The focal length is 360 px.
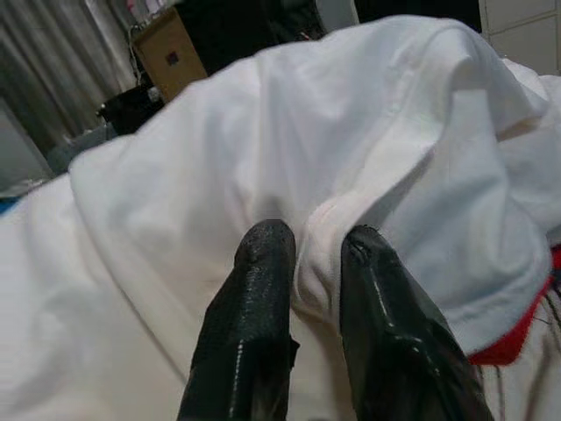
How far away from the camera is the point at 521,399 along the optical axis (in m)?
0.128

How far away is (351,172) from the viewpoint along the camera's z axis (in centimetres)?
11.3

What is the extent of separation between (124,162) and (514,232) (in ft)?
0.438

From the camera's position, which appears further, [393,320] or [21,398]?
[21,398]

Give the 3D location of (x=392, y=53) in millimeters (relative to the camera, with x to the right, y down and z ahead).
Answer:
(40, -57, 125)

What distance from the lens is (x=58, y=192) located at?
0.153 metres

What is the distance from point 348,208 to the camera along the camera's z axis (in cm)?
9.9

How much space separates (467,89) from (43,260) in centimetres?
15.6

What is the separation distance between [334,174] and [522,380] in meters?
0.106

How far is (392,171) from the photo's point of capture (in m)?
0.104

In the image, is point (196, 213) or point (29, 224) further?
point (29, 224)

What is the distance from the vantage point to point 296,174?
117mm

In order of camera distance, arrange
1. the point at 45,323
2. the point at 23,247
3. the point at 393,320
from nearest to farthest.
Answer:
the point at 393,320 → the point at 45,323 → the point at 23,247

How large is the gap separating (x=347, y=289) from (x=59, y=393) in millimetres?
85

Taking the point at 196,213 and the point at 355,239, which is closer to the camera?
the point at 355,239

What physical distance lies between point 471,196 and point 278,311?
7.2 centimetres

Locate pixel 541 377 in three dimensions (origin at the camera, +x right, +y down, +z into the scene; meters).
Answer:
(0.096, 0.060, 0.131)

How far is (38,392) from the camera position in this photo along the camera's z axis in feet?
0.322

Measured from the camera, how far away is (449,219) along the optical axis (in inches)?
4.12

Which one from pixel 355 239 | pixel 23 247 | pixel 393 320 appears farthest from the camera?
pixel 23 247

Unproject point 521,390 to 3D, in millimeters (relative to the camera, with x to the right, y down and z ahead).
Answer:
(89, 65, 131)

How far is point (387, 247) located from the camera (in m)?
0.080

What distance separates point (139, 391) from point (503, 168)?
0.124 meters
